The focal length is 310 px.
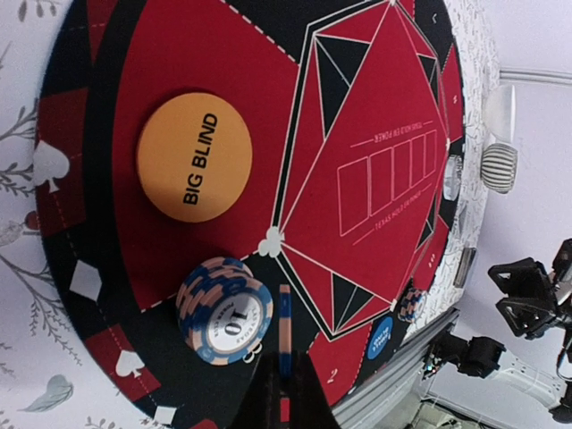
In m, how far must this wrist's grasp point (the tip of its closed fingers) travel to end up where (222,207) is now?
0.064

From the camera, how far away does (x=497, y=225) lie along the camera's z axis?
71.9 centimetres

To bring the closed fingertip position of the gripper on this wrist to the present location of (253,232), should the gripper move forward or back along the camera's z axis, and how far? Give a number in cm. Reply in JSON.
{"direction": "forward", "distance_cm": 4.6}

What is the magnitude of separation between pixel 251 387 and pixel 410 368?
1.697ft

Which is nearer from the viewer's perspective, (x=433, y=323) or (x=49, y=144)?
(x=49, y=144)

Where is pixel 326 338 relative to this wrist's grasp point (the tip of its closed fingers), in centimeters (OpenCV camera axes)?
(3.1, 4.2, 11.6)

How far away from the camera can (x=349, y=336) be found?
0.780 ft

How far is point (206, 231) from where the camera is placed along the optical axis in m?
0.122

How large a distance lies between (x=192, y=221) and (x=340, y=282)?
0.128 meters

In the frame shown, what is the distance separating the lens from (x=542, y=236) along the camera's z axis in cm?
62.0

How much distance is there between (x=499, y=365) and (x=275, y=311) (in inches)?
23.92

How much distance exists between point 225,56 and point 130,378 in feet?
0.459

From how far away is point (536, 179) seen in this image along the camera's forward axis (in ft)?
2.121

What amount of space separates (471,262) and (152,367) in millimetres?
606

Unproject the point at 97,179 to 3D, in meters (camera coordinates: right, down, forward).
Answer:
(-0.061, -0.010, 0.087)

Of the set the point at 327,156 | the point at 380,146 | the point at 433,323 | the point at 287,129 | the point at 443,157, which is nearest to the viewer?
the point at 287,129

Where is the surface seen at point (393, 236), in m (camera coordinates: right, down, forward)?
(0.096, 0.022, 0.253)

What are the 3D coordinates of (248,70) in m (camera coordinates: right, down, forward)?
(-0.015, -0.060, 0.119)

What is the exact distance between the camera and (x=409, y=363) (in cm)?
44.5

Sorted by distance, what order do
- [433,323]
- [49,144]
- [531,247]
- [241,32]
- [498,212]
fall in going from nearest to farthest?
[49,144], [241,32], [433,323], [531,247], [498,212]

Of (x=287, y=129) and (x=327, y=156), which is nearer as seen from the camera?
(x=287, y=129)

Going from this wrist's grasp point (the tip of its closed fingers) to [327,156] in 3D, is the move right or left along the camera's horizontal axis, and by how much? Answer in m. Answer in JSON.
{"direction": "right", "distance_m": 0.024}

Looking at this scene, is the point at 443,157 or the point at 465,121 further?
the point at 465,121

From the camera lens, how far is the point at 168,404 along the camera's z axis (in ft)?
0.397

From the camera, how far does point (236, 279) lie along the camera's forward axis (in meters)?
0.112

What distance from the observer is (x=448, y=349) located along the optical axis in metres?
0.548

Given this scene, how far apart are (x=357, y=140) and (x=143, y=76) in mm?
133
